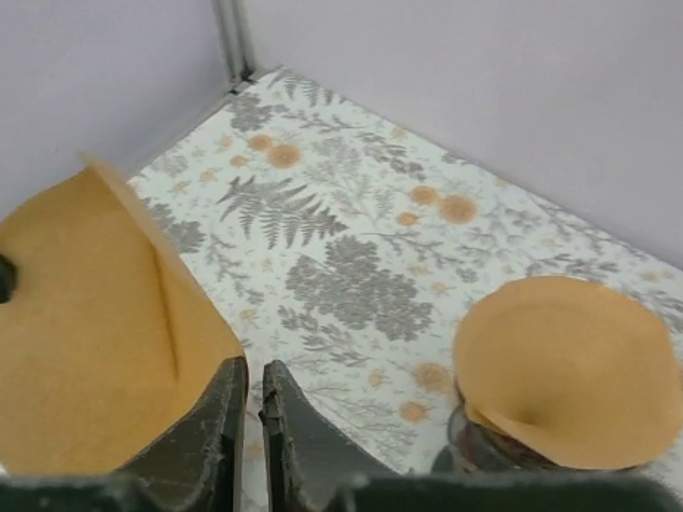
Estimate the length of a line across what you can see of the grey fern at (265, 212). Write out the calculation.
Real span: about 12.8 cm
Opposite edges: (224, 211), (335, 216)
Span in the image = sqrt((335 - 224)^2 + (216 - 211)^2) = 111 px
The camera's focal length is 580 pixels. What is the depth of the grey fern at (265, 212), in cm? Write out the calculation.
Distance from the camera = focal length * real span / span in the image = 580 * 12.8 / 111 = 66.9 cm
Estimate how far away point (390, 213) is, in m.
0.636
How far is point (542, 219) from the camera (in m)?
0.604
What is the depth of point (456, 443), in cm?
36.1
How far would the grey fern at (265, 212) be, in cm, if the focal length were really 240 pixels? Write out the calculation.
Distance from the camera = focal length * real span / span in the image = 240 * 12.8 / 111 = 27.7 cm
